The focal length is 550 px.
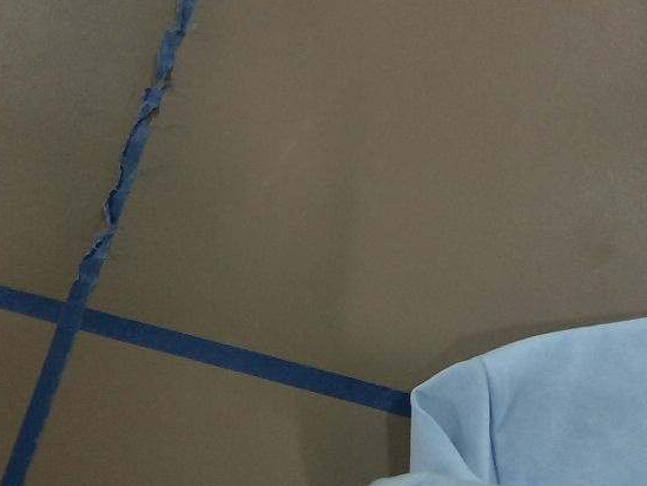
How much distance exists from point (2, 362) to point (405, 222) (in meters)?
0.190

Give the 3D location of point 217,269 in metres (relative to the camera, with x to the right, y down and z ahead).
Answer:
(-0.048, 0.012, 0.249)

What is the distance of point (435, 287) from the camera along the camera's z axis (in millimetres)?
247

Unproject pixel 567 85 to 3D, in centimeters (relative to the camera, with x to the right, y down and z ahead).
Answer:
(12.0, -7.7, 27.1)

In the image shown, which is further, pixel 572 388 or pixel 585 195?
pixel 585 195

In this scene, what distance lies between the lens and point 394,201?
10.10 inches

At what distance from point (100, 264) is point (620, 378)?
9.25 inches

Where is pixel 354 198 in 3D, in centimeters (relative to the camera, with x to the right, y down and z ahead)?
(1.4, -2.1, 25.7)

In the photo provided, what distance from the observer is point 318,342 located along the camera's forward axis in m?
0.241

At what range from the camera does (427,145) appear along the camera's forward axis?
26.3cm

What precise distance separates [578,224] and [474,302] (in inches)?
2.44

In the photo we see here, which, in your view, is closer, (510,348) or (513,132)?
(510,348)

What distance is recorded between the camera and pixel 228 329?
242 mm

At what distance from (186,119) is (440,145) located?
122 mm

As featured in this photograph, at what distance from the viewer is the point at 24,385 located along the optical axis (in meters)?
0.236

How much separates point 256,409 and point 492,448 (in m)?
0.100

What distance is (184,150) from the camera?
0.861 feet

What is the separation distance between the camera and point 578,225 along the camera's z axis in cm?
25.4

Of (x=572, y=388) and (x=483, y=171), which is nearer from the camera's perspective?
(x=572, y=388)

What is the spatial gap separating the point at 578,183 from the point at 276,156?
143 mm

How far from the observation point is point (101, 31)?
0.277m
